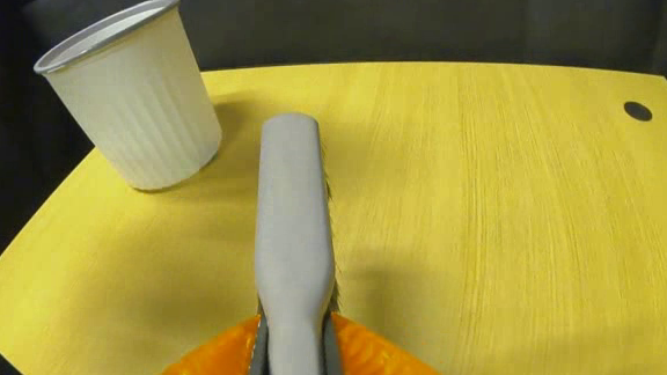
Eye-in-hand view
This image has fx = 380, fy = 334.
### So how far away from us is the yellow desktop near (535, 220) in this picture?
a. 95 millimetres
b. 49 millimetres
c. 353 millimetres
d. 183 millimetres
c

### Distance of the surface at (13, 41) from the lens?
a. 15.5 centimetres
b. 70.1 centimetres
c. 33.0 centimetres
b

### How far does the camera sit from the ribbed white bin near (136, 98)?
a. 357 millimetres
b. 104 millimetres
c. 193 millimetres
a

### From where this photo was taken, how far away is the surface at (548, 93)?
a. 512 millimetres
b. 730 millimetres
a

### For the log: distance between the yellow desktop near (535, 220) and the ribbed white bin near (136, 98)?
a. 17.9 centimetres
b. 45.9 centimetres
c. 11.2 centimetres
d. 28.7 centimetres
b

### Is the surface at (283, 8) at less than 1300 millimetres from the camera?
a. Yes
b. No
a

